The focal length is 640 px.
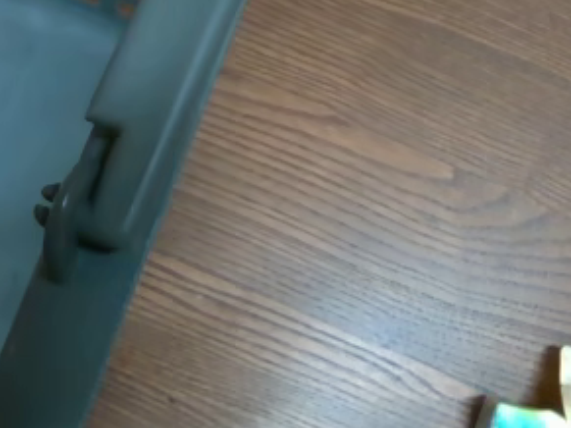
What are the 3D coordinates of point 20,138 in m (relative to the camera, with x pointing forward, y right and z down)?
(0.354, -0.145, -0.041)

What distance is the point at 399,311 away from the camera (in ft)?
1.262

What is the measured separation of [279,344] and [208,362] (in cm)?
4.2

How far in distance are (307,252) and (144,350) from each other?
111 millimetres

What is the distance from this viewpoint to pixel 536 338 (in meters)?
0.389

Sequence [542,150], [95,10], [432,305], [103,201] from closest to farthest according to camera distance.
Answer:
[103,201], [95,10], [432,305], [542,150]

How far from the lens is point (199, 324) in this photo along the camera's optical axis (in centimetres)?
37.3

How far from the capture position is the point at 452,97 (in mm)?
413

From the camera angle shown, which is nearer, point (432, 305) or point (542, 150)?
point (432, 305)

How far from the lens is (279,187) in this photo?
1.285 feet

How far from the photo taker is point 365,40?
1.360 ft

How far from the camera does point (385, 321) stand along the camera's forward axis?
1.257 feet

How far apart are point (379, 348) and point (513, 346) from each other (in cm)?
8.5

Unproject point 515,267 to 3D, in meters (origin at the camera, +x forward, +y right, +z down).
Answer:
(0.396, 0.145, 0.034)

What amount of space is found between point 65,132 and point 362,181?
0.175 metres

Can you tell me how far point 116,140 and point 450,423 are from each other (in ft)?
0.962

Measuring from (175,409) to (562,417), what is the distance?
224 mm

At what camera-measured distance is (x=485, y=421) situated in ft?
1.189

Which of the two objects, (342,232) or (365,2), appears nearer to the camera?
(342,232)

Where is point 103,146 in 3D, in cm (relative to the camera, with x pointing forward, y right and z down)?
(16.6, -4.7, -1.7)

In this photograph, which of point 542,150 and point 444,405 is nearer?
point 444,405

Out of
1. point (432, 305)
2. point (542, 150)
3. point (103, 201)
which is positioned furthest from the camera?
point (542, 150)

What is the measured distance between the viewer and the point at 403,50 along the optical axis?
416mm
